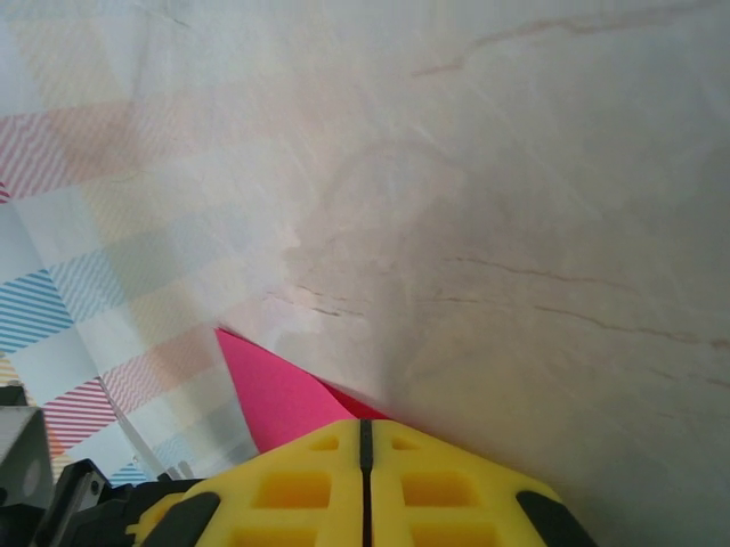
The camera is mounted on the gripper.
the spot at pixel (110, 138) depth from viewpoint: 15.1 cm
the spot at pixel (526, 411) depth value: 6.7 cm
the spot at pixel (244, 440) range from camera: 19.0 cm
